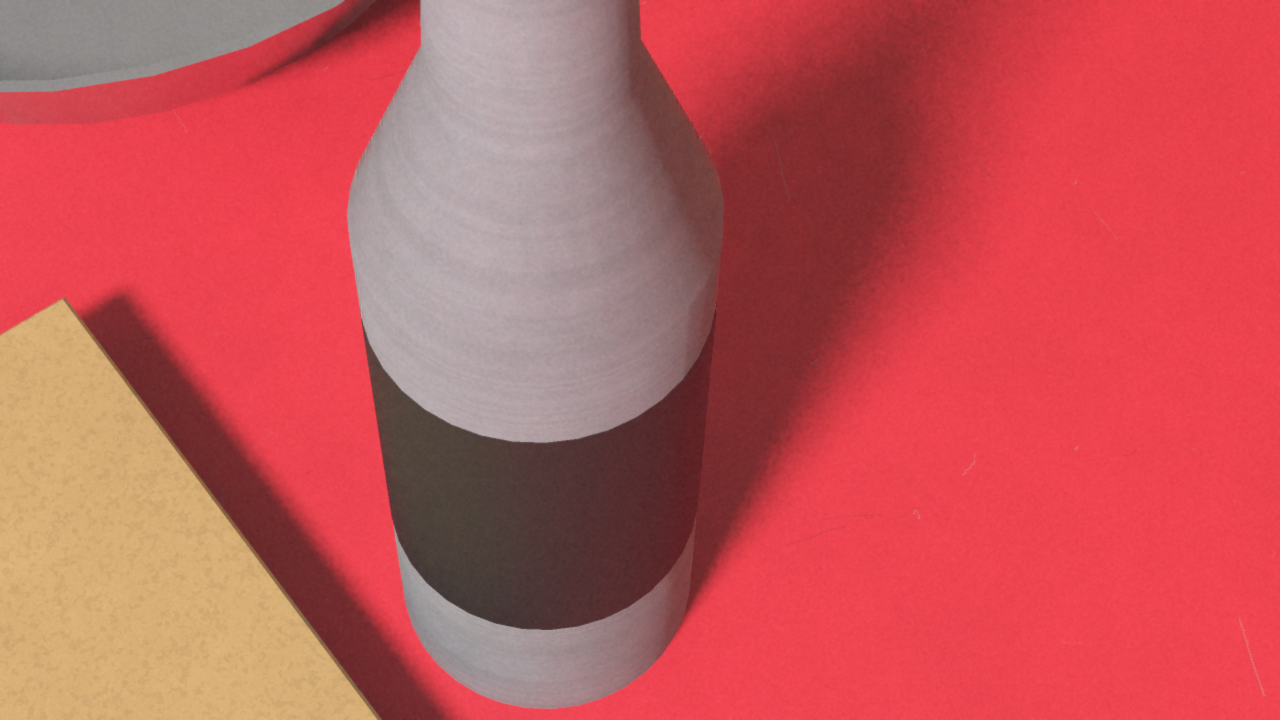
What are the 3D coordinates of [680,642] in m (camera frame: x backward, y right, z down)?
(-0.495, 0.008, 0.058)

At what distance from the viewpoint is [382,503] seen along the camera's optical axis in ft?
1.673

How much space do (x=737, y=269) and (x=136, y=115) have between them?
0.473 ft

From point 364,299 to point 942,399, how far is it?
18.1 cm

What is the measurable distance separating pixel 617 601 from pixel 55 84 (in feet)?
0.550

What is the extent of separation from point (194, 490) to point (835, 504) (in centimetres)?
13.4

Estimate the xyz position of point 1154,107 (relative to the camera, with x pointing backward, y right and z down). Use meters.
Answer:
(-0.566, 0.121, -0.059)

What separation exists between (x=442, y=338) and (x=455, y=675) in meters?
0.138

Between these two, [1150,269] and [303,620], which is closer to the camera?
[303,620]

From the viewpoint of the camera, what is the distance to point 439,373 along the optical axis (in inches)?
14.81

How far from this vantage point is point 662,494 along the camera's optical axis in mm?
425

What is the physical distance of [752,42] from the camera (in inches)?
22.56

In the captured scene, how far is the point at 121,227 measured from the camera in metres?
0.543

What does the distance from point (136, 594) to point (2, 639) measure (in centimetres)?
2.7

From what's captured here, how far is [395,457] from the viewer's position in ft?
1.382

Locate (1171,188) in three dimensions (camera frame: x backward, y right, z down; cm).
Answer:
(-55.5, 12.3, -4.0)

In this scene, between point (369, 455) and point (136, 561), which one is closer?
point (136, 561)

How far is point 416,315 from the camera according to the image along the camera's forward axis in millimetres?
368

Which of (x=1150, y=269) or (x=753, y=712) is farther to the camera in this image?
(x=1150, y=269)

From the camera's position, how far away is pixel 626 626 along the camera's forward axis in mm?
463

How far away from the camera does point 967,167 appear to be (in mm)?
556
